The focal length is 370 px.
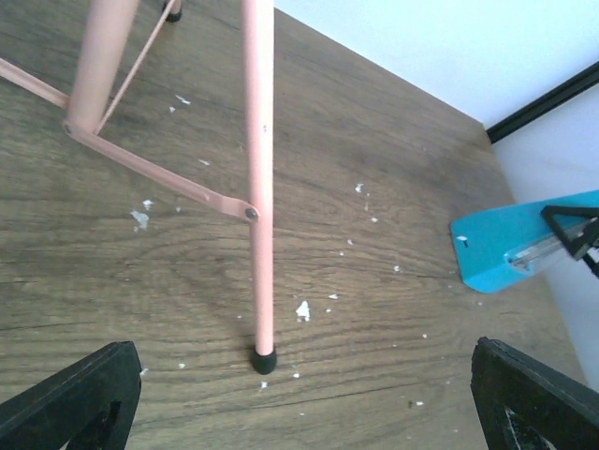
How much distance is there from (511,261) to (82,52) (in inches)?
20.76

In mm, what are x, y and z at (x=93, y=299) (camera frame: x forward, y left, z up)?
(246, 142, -48)

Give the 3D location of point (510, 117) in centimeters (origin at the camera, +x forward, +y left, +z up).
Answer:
(86.3, -49.2, 26.2)

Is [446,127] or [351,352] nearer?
[351,352]

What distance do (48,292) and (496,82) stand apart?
0.845 metres

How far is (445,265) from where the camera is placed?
522mm

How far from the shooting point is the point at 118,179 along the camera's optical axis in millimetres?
290

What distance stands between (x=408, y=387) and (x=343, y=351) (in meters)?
0.092

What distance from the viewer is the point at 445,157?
67.4cm

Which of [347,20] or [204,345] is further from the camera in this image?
[347,20]

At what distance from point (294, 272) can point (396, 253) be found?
0.167 metres

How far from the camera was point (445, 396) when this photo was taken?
41.3cm

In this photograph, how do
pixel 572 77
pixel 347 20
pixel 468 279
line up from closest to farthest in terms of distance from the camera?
1. pixel 468 279
2. pixel 347 20
3. pixel 572 77

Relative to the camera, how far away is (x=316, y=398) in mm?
316

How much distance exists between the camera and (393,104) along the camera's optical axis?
634 mm

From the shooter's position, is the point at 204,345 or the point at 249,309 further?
the point at 249,309

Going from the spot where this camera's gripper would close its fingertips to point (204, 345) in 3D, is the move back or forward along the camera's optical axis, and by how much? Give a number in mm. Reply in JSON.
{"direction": "forward", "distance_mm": 183}

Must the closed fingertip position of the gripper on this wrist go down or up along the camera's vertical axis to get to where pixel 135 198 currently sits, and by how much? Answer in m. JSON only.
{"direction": "up", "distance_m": 0.059}

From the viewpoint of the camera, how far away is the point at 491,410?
84 mm

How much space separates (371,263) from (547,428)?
0.365 meters

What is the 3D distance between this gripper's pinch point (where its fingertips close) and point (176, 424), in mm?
199

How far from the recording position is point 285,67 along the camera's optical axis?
1.604 feet

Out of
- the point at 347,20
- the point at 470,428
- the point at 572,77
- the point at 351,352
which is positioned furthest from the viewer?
the point at 572,77

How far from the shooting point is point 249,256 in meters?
0.334

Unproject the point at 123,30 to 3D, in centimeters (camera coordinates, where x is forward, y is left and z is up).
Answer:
(19.4, 9.6, 10.6)

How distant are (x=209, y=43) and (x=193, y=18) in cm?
3.6

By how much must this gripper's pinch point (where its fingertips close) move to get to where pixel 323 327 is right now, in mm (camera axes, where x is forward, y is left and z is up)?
(256, -19, -60)
